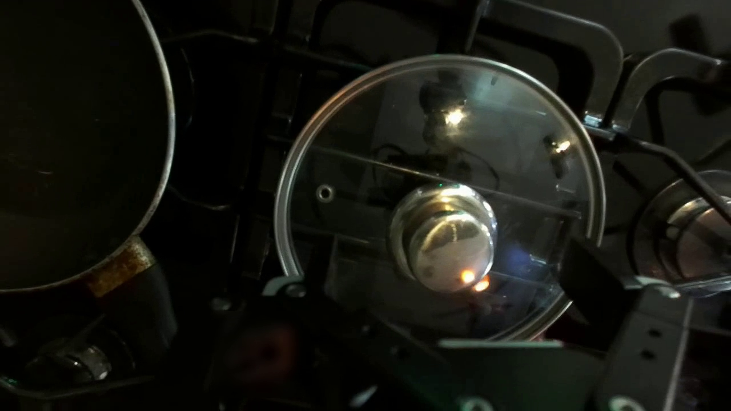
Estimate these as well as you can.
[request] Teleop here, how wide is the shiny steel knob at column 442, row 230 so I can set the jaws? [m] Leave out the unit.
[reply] 0.055
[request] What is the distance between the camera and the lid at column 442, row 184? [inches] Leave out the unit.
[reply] 9.3
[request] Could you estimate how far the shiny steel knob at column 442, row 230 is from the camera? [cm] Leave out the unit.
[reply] 20.3
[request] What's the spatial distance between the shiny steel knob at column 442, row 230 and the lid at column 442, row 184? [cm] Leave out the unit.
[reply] 4.2
